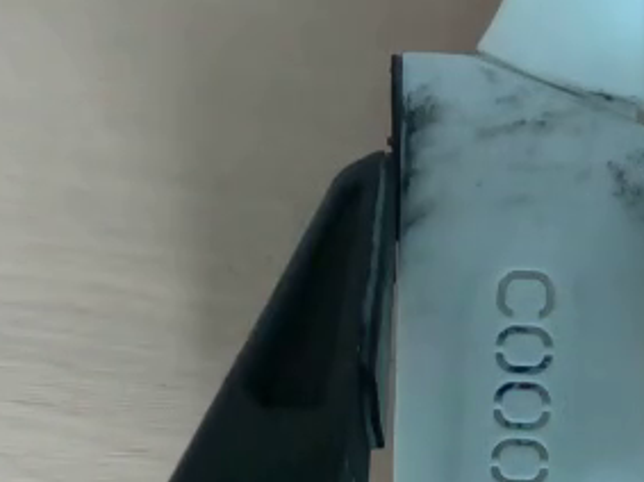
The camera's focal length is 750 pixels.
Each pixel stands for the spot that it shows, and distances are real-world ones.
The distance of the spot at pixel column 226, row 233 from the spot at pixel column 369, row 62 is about 5.0 cm.
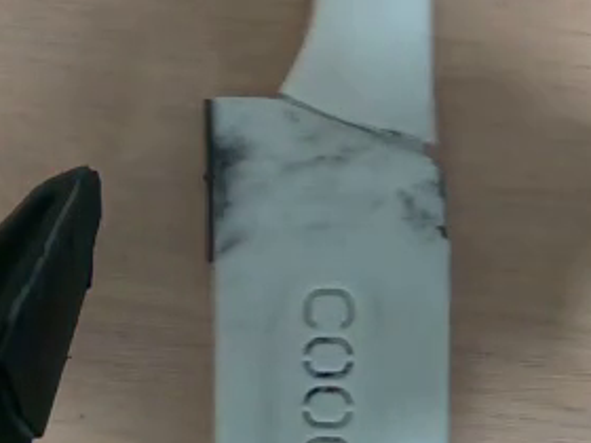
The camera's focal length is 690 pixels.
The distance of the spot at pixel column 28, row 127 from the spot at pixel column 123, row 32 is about 3.1 cm.
